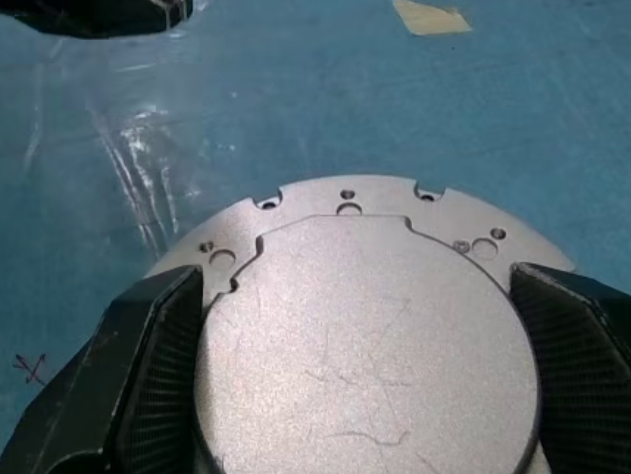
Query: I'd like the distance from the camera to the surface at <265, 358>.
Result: 0.089 metres.
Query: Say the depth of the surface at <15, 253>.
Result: 0.156 metres.
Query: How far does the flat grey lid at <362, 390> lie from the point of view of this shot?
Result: 0.085 metres.
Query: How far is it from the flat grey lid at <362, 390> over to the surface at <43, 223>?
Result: 0.119 metres.
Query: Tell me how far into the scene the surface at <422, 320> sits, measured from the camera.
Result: 0.093 metres.
